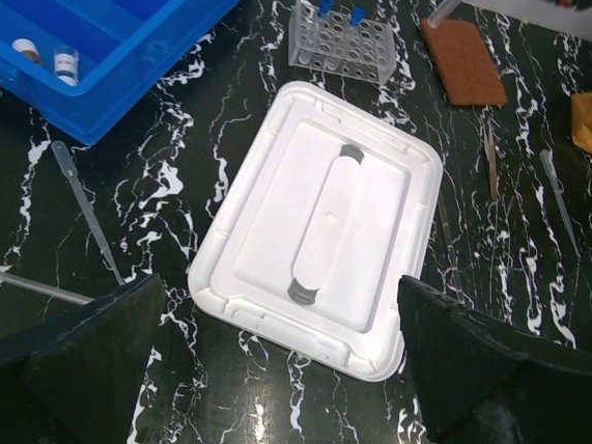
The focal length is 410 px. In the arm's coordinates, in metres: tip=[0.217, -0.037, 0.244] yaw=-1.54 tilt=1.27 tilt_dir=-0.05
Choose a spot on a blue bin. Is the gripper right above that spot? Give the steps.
Blue bin: pixel (74, 40)
Where the gripper would land: (211, 350)
Error right in the image ≈ -0.166 m
Error up in the image ≈ 0.301 m
Image right, in the arm's axes = (cos(yaw), sin(yaw)) = (cos(-1.54), sin(-1.54)) = (0.031, -1.000)
Image up, in the arm's axes = (-sin(yaw), cos(yaw)) = (1.000, 0.031)
Move = error right × image right + error up × image up = -0.166 × (0.031, -1.000) + 0.301 × (1.000, 0.031) = (0.296, 0.175) m
New position = tip + move = (0.217, -0.037) + (0.296, 0.175) = (0.513, 0.138) m
Distance to move = √(0.296² + 0.175²) = 0.344 m
Lined up (within 0.02 m)? 0.344 ≥ 0.02, so no
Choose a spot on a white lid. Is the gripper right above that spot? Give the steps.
White lid: pixel (328, 222)
Where the gripper would land: (211, 350)
Error right in the image ≈ 0.115 m
Error up in the image ≈ 0.137 m
Image right, in the arm's axes = (cos(yaw), sin(yaw)) = (cos(-1.54), sin(-1.54)) = (0.031, -1.000)
Image up, in the arm's axes = (-sin(yaw), cos(yaw)) = (1.000, 0.031)
Move = error right × image right + error up × image up = 0.115 × (0.031, -1.000) + 0.137 × (1.000, 0.031) = (0.141, -0.111) m
New position = tip + move = (0.217, -0.037) + (0.141, -0.111) = (0.358, -0.148) m
Distance to move = √(0.141² + (-0.111)²) = 0.179 m
Lined up (within 0.02 m)? 0.179 ≥ 0.02, so no
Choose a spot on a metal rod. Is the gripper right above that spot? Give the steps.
Metal rod: pixel (18, 280)
Where the gripper would land: (211, 350)
Error right in the image ≈ -0.167 m
Error up in the image ≈ 0.051 m
Image right, in the arm's axes = (cos(yaw), sin(yaw)) = (cos(-1.54), sin(-1.54)) = (0.031, -1.000)
Image up, in the arm's axes = (-sin(yaw), cos(yaw)) = (1.000, 0.031)
Move = error right × image right + error up × image up = -0.167 × (0.031, -1.000) + 0.051 × (1.000, 0.031) = (0.046, 0.169) m
New position = tip + move = (0.217, -0.037) + (0.046, 0.169) = (0.263, 0.132) m
Distance to move = √(0.046² + 0.169²) = 0.175 m
Lined up (within 0.02 m)? 0.175 ≥ 0.02, so no
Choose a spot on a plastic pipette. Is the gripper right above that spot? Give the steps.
Plastic pipette: pixel (84, 206)
Where the gripper would land: (211, 350)
Error right in the image ≈ -0.126 m
Error up in the image ≈ 0.123 m
Image right, in the arm's axes = (cos(yaw), sin(yaw)) = (cos(-1.54), sin(-1.54)) = (0.031, -1.000)
Image up, in the arm's axes = (-sin(yaw), cos(yaw)) = (1.000, 0.031)
Move = error right × image right + error up × image up = -0.126 × (0.031, -1.000) + 0.123 × (1.000, 0.031) = (0.119, 0.130) m
New position = tip + move = (0.217, -0.037) + (0.119, 0.130) = (0.336, 0.093) m
Distance to move = √(0.119² + 0.130²) = 0.176 m
Lined up (within 0.02 m)? 0.176 ≥ 0.02, so no
